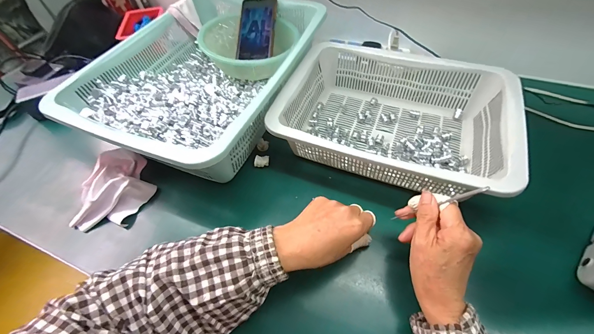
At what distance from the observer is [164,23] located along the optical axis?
21.01 inches

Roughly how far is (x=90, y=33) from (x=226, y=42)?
391mm

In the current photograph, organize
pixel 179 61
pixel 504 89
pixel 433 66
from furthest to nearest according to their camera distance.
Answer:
pixel 179 61 → pixel 433 66 → pixel 504 89

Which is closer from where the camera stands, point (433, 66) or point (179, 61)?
point (433, 66)

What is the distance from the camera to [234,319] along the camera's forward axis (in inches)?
10.80

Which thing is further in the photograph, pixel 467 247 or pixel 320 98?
pixel 320 98

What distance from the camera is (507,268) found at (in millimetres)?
448

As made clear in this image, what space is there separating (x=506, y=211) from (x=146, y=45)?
29.44 inches

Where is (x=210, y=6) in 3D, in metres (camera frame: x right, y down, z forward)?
(-0.196, -0.365, 0.594)

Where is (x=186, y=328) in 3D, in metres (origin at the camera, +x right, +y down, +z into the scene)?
(-0.114, 0.166, 0.268)

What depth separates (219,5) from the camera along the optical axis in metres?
0.595

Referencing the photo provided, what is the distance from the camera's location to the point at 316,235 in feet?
0.906

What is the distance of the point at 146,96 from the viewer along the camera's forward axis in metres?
0.417

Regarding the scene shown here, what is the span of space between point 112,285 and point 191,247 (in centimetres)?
7.6

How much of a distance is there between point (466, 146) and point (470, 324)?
0.282 m

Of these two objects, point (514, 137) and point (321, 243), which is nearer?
point (321, 243)

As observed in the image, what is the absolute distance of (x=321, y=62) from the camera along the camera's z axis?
0.487 meters

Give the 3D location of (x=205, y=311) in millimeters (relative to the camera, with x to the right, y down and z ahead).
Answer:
(-89, 141, 253)

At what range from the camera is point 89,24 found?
67.2 cm

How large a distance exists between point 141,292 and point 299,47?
0.397m

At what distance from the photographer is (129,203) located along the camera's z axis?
40.7 centimetres

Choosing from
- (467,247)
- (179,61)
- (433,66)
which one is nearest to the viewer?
(467,247)

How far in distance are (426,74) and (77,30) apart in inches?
32.06
